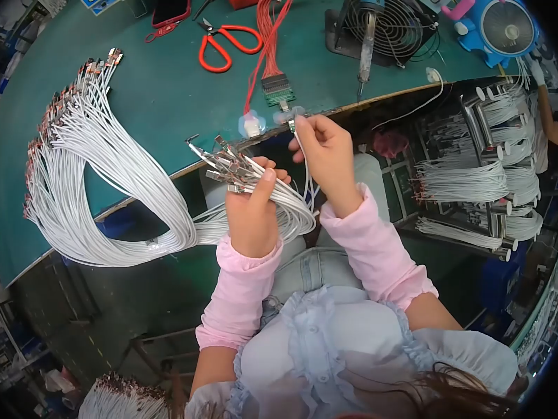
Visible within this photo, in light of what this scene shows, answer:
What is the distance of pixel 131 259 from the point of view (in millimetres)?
325

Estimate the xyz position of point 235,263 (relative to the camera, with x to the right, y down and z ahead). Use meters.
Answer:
(-0.049, 0.061, 0.235)

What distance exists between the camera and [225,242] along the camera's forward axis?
0.866 ft

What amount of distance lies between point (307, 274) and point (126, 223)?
3.501ft

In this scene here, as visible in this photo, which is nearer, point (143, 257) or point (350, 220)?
point (350, 220)

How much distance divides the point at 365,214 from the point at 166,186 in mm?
260

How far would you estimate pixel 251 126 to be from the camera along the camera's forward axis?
9.66 inches

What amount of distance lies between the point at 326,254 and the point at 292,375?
0.861 feet

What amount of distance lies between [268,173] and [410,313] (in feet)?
0.827

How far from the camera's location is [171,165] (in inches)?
10.11

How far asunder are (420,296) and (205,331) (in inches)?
12.47

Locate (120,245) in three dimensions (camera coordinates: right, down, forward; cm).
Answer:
(-28.3, 6.9, 30.4)

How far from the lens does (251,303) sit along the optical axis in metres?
0.270

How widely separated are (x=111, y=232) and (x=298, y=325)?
3.635 feet

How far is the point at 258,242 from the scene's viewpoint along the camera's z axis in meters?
0.239

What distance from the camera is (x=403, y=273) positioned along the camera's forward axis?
0.265 meters

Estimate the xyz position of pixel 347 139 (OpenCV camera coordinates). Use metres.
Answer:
(0.080, -0.079, 0.230)

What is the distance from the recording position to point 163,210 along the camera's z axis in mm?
269

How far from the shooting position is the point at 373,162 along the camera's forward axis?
1.939 ft
